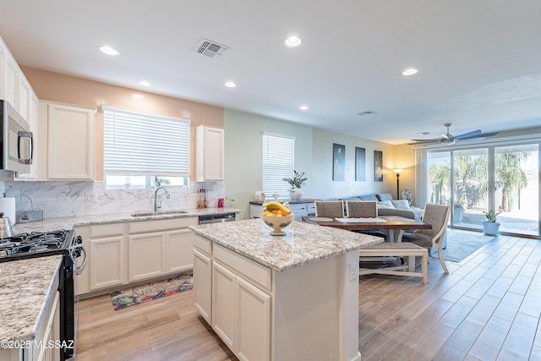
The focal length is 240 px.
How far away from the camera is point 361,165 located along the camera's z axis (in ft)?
24.2

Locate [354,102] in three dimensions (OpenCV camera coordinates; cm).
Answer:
(143, -132, 411)

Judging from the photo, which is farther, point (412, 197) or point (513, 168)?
point (412, 197)

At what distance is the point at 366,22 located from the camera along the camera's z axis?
2031 mm

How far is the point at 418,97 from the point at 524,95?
1525 mm

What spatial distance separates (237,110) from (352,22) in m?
2.86

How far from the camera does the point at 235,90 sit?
3.59m

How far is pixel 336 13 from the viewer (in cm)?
192

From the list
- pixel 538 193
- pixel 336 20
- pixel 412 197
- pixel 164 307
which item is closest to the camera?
pixel 336 20

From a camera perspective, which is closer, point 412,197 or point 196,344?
point 196,344

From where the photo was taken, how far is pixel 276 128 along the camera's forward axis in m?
5.22

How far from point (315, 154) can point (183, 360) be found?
503 centimetres

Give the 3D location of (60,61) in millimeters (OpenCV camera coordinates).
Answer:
(-2371, -1345, 2721)

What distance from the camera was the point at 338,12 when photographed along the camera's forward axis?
1909mm

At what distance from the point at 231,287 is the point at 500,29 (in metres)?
3.13

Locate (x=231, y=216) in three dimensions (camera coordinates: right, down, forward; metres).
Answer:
(-0.62, 0.58, 3.82)

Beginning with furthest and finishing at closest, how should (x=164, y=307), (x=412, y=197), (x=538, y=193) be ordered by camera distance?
(x=412, y=197)
(x=538, y=193)
(x=164, y=307)

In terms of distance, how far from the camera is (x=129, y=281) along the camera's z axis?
9.89ft

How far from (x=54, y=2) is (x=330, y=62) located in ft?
8.15

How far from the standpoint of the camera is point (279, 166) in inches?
208

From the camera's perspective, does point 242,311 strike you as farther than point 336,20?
No

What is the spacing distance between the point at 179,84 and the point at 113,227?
6.76 feet

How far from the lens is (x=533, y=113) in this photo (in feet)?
15.3
